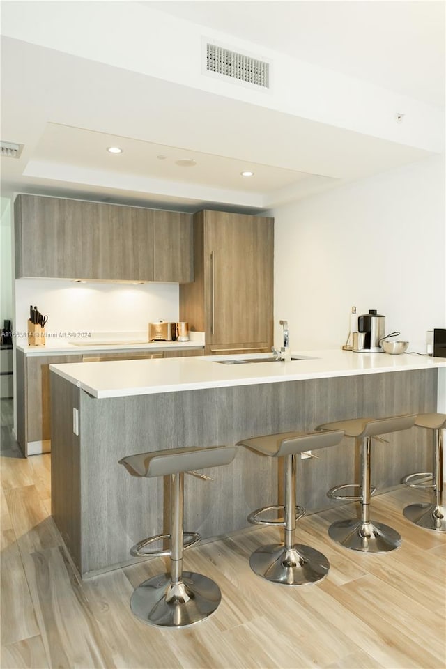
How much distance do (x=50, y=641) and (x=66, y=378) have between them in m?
1.16

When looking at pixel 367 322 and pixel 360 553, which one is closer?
pixel 360 553

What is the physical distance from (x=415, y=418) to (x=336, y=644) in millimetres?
1357

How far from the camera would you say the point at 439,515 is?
9.71ft

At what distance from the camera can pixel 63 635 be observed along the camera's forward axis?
1.91 metres

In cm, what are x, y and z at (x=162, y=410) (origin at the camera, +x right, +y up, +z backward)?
(-31, -40, -253)

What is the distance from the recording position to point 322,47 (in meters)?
2.71

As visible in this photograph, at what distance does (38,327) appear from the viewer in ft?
15.6

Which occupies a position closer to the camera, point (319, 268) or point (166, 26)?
point (166, 26)

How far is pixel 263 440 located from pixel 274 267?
3.44 metres

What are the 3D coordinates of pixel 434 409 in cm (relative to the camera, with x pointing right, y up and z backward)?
(161, -57, -370)

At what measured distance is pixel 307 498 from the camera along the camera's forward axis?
3086mm

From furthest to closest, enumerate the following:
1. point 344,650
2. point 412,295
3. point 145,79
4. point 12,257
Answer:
1. point 12,257
2. point 412,295
3. point 145,79
4. point 344,650

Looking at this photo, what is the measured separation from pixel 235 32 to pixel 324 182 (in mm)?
2147

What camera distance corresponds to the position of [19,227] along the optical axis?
446 centimetres

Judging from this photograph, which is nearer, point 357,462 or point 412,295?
point 357,462

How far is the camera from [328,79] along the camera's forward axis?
2967 mm

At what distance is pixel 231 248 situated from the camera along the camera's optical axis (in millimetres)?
5273

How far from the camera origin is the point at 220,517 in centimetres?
274

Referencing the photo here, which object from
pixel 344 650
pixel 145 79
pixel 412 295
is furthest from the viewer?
pixel 412 295

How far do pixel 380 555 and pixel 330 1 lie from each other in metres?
2.79

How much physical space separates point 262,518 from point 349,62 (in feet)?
9.08

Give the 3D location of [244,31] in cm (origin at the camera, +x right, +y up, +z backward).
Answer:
(12, 159, -255)
